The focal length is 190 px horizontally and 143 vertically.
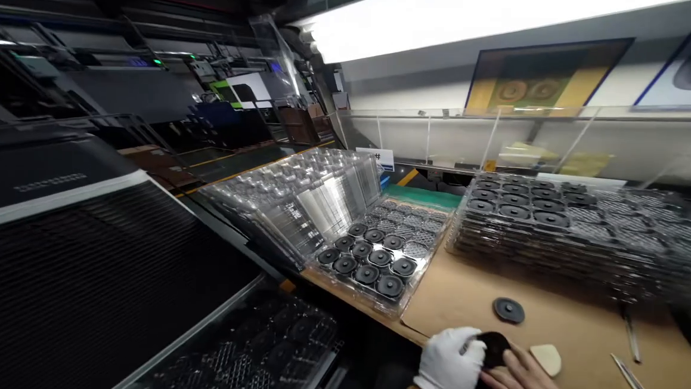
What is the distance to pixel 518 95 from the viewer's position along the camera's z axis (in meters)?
0.468

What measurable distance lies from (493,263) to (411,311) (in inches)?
10.93

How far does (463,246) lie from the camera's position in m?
0.534

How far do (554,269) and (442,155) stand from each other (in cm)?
58.5

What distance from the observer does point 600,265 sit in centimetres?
32.5

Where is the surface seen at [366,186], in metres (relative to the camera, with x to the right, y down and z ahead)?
(0.083, -0.039, 0.731)

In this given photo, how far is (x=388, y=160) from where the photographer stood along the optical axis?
34.77 inches

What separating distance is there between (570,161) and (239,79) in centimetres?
819.5

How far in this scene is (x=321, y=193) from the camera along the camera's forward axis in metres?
0.573

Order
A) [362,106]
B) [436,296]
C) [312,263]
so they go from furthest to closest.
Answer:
[362,106]
[312,263]
[436,296]

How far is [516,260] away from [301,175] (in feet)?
2.310

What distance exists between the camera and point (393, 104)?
71.9 cm

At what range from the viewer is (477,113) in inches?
21.74

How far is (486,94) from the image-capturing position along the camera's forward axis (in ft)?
1.692

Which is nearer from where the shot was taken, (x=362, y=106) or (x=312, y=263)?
(x=312, y=263)

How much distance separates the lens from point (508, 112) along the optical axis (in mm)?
487

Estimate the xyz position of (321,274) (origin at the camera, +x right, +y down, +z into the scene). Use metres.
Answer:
(-0.064, 0.307, 0.581)

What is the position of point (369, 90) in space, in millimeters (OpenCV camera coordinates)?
(104, -585, 803)

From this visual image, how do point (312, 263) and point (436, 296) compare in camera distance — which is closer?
point (436, 296)

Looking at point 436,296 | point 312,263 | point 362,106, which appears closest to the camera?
point 436,296

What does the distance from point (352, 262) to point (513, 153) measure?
697 millimetres

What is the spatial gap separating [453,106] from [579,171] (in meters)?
0.486
